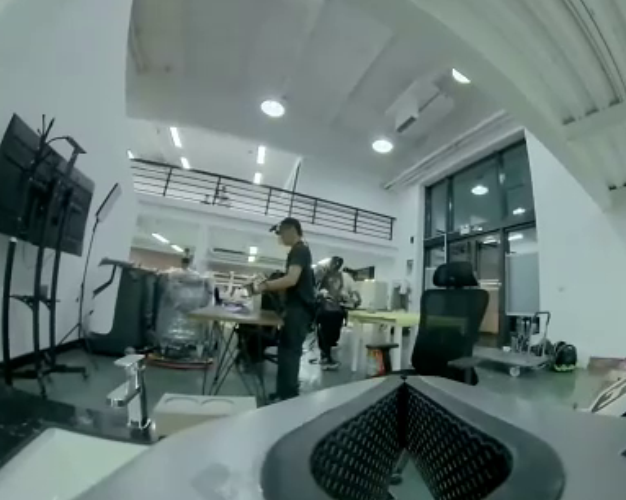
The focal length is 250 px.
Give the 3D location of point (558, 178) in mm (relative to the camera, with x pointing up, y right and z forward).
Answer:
(1243, 3786, 2584)

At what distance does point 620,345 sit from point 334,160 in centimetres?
753.6

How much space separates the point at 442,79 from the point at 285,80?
3463 millimetres

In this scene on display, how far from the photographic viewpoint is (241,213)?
5854 millimetres

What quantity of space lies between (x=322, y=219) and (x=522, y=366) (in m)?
5.652

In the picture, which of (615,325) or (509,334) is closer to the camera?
(615,325)

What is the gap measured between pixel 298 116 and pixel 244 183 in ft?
7.399

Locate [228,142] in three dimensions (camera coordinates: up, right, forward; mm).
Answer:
(3096, -2618, 7313)

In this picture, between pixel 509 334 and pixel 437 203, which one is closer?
pixel 509 334

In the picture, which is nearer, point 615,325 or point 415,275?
point 615,325

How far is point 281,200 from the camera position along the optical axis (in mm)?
6856

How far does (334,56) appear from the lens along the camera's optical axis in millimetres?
4406

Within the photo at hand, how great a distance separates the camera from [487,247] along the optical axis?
14.067ft

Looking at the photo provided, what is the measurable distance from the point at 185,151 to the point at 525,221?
9374 millimetres

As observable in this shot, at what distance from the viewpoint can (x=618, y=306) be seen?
1545 millimetres

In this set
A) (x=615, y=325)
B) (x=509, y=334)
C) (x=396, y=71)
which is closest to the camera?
(x=615, y=325)

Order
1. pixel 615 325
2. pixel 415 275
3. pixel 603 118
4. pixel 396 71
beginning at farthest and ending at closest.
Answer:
pixel 415 275 > pixel 396 71 > pixel 615 325 > pixel 603 118

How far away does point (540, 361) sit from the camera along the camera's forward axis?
2053 mm

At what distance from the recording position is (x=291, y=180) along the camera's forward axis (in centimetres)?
767.2

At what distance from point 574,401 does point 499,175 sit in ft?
15.219

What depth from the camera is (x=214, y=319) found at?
5.089ft

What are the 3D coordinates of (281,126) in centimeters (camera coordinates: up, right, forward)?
(330.9, -97.1, 660.3)

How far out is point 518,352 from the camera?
2.773m
